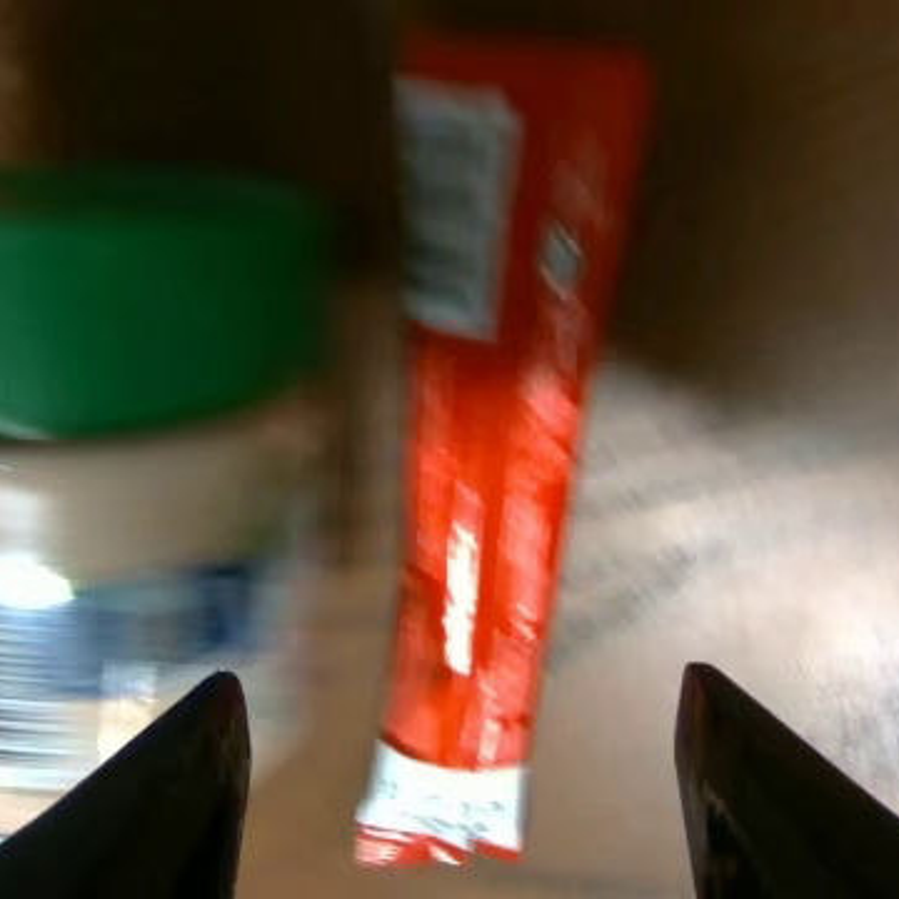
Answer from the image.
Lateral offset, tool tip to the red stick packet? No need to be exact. right 1 cm
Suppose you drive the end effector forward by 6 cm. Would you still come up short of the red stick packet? nope
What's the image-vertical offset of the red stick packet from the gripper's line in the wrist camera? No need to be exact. up 7 cm
